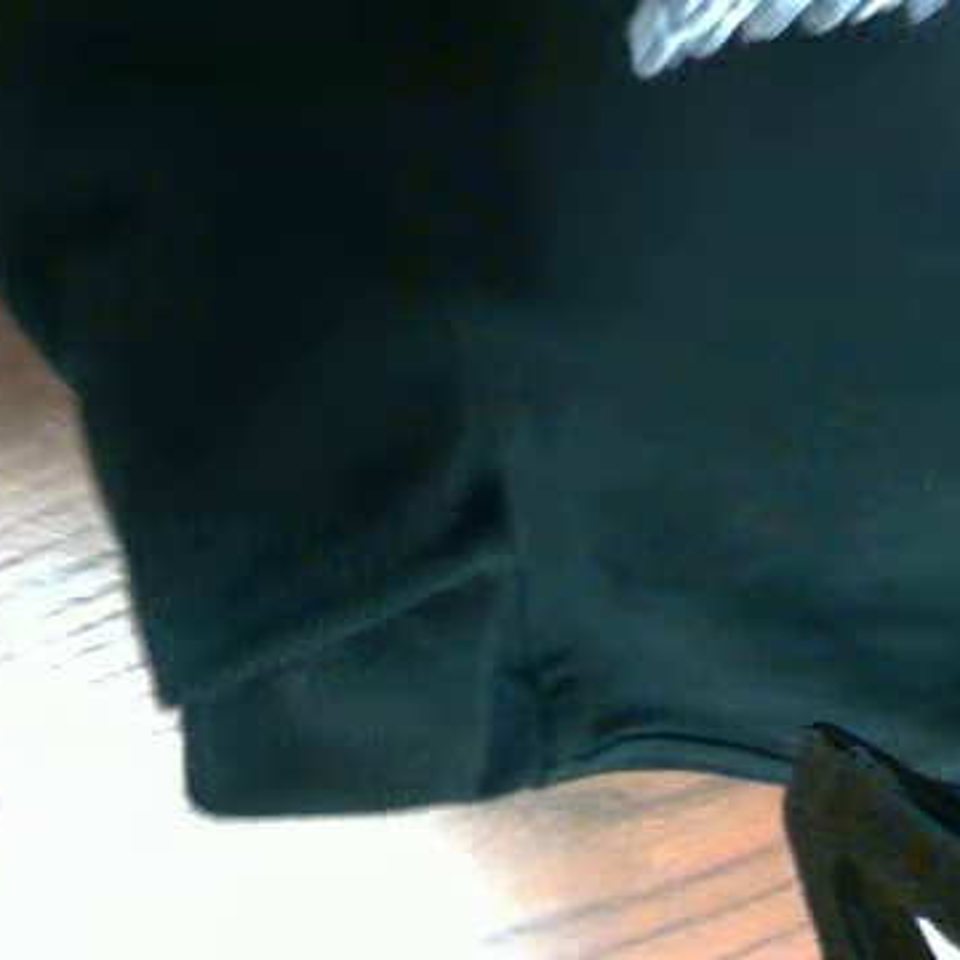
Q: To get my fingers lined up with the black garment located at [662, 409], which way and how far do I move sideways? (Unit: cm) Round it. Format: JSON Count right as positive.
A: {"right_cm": 6}
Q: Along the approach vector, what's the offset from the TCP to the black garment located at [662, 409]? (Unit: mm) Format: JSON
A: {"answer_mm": 88}
